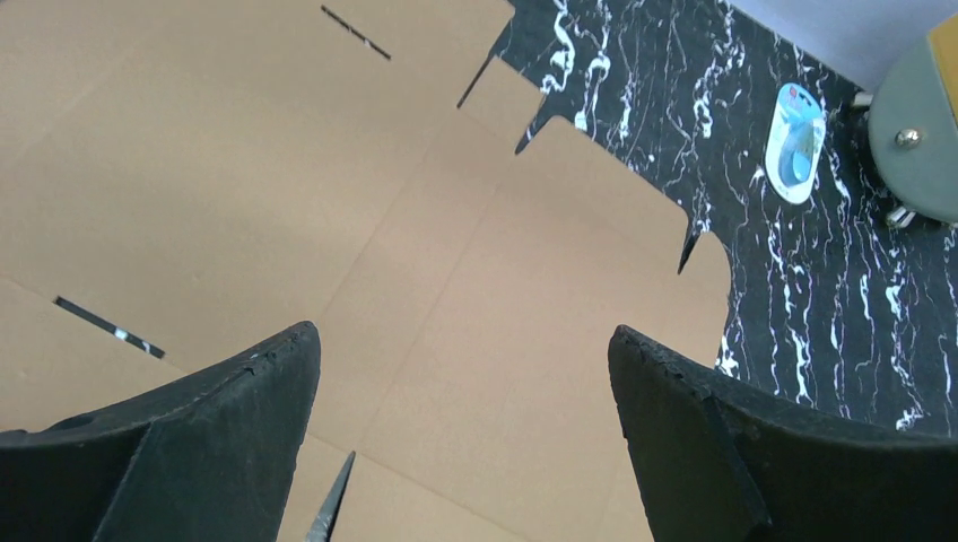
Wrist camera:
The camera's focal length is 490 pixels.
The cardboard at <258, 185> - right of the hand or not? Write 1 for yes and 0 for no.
0

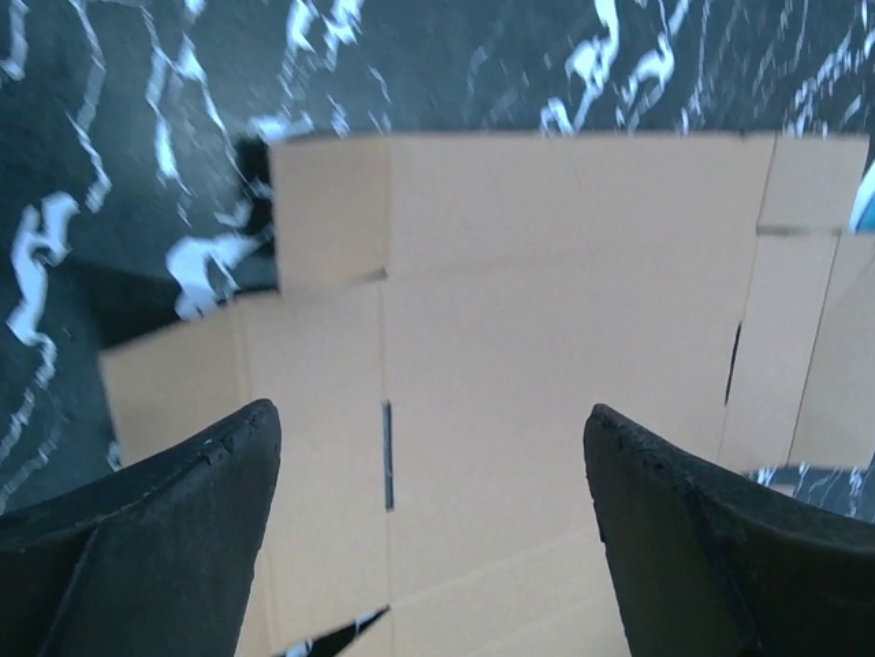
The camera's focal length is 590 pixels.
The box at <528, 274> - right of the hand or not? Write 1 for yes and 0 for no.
1

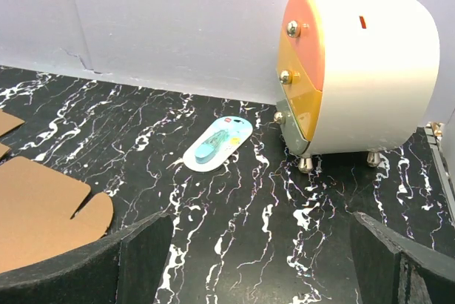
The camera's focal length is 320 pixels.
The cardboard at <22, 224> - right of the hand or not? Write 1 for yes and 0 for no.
0

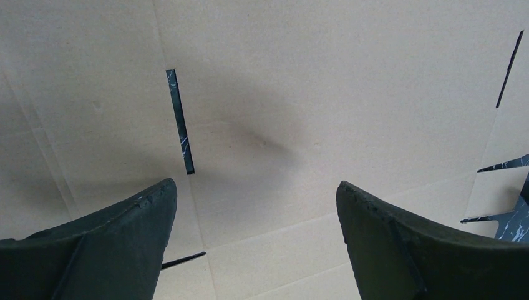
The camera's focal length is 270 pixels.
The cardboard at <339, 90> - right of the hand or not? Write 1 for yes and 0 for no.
1

